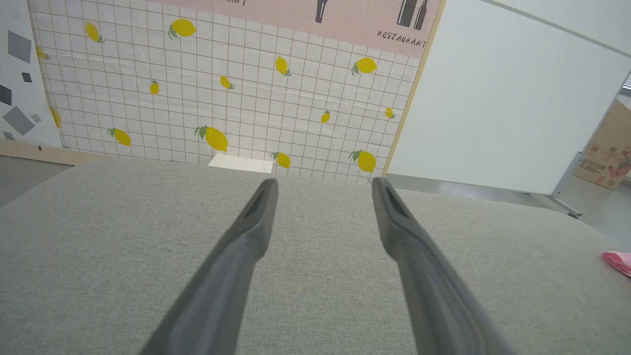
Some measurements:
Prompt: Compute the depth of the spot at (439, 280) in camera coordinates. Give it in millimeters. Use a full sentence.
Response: The range from the camera to the spot at (439, 280) is 76mm.

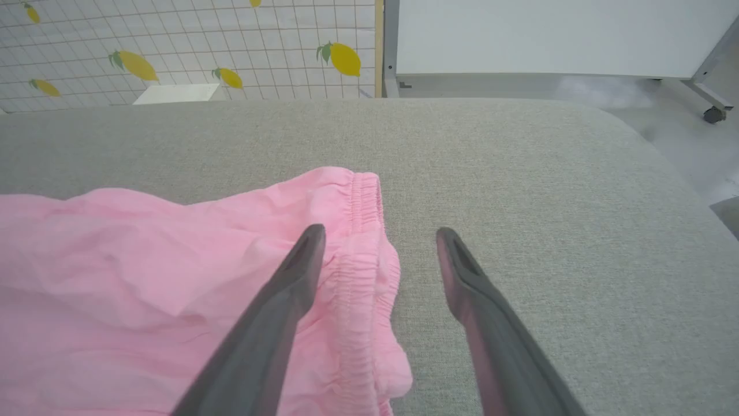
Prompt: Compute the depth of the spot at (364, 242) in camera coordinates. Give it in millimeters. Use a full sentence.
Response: The range from the camera to the spot at (364, 242) is 141mm.

